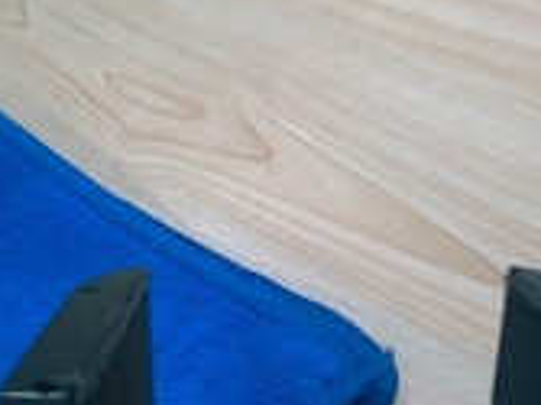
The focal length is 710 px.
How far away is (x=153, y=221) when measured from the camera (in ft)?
0.585

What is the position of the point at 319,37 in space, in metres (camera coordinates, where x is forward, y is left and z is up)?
(0.219, -0.015, 0.049)

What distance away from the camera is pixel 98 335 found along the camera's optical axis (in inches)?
3.20

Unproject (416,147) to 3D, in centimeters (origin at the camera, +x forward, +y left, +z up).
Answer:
(19.2, -3.9, 1.4)

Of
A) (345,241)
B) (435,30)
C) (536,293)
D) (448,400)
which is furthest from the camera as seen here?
(435,30)

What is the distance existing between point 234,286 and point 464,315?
54 mm

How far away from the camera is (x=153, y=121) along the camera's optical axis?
0.205m

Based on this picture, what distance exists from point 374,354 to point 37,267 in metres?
0.086

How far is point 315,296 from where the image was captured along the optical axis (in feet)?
0.556

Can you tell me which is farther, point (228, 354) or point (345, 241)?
point (345, 241)

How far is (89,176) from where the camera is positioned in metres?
0.195

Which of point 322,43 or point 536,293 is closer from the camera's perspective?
point 536,293

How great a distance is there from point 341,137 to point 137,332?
0.116m

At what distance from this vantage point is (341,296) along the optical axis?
0.169 meters

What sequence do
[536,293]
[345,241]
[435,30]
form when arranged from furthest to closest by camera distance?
1. [435,30]
2. [345,241]
3. [536,293]

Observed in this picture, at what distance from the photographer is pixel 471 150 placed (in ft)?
0.625

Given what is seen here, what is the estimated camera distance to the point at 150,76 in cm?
21.6

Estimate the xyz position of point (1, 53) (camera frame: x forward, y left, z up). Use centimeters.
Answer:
(22.7, 8.5, 4.7)

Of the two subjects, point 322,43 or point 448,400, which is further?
point 322,43

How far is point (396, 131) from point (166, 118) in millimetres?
65

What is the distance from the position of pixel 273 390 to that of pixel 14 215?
84mm

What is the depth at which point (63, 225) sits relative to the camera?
0.589 ft

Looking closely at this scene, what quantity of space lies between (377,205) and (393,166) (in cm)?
1.3
